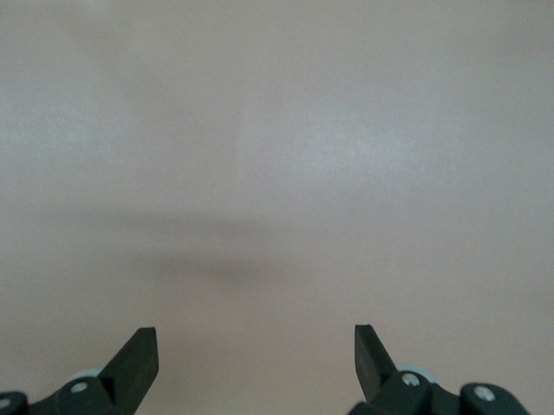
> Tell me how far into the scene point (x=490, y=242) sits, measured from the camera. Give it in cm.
Approximately 59.5cm.
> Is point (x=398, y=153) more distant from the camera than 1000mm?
No.
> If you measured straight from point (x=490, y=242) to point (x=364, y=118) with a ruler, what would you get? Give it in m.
Approximately 0.316m.
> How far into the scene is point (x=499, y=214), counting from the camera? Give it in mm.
Approximately 590mm.
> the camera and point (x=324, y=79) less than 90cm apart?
Yes.
